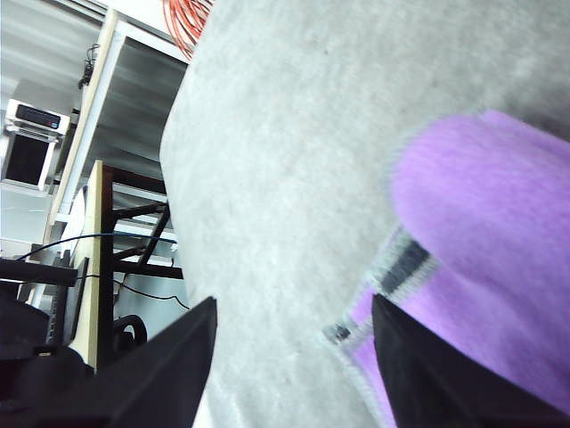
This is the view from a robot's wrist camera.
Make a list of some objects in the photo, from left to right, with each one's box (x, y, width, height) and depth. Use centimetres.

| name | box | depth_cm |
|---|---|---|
| wooden table | [69, 160, 34, 208] | 73.2 |
| purple cloth | [391, 111, 179, 301] | 11.1 |

